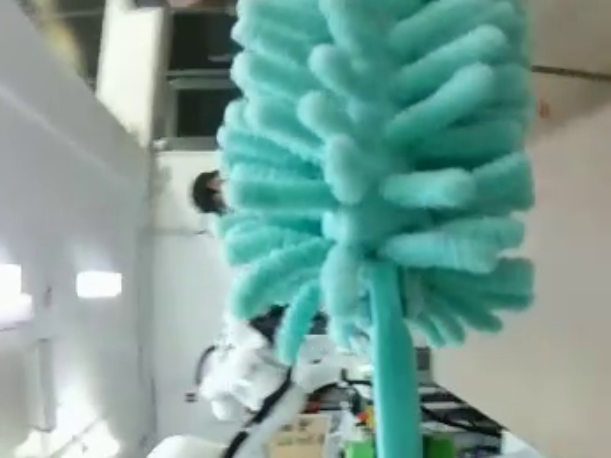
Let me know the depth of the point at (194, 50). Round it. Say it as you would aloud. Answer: six hundred sixty-three centimetres
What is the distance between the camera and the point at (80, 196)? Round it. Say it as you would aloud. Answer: four hundred forty-two centimetres
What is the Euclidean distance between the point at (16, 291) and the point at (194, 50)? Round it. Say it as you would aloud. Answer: four hundred six centimetres
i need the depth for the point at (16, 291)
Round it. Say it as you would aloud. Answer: three hundred twenty-seven centimetres
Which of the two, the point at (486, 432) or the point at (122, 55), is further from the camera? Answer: the point at (122, 55)
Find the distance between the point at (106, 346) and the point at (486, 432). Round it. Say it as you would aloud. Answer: three hundred thirty-nine centimetres
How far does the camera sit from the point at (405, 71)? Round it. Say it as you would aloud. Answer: thirteen centimetres
